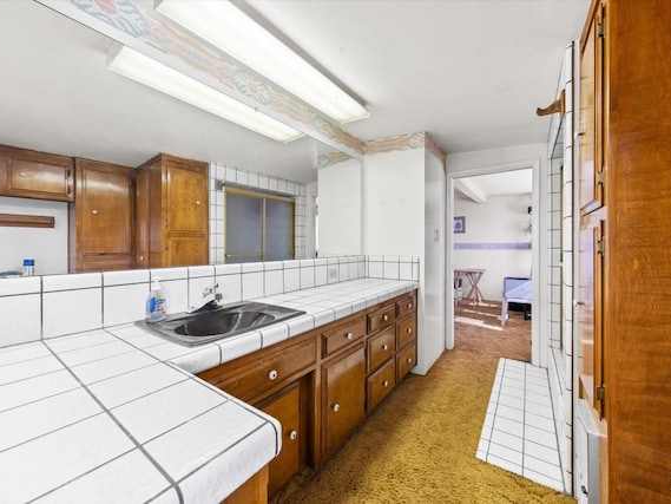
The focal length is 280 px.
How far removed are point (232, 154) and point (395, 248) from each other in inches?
61.9

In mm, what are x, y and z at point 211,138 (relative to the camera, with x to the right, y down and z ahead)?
(-615, -563, 1425)

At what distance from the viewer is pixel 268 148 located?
5.65 feet

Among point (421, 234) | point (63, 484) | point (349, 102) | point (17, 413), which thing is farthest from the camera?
point (421, 234)

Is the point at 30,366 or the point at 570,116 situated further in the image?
the point at 570,116

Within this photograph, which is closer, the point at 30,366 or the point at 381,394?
the point at 30,366

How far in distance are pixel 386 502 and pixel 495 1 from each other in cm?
214

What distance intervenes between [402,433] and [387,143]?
7.34 ft

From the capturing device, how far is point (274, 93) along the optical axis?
1678 mm

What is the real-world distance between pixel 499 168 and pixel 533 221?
1.99 feet

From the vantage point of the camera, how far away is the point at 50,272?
95cm

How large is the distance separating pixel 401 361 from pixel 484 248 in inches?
176

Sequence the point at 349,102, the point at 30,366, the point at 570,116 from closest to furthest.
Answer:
the point at 30,366 → the point at 570,116 → the point at 349,102

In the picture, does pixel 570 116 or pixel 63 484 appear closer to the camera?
pixel 63 484

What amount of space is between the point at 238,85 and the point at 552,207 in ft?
8.71

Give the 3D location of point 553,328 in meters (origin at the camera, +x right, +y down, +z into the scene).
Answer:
(1.81, 0.64, 2.33)

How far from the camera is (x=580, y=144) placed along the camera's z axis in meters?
1.11

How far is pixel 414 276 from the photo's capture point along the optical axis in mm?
2460

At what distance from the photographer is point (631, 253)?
0.70 meters

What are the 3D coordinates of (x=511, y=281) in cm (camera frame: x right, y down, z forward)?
(265, 44, 424)

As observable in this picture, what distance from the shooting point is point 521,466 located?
4.75ft

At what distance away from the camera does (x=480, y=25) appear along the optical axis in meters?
1.25

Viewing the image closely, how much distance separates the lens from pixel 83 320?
3.37 ft
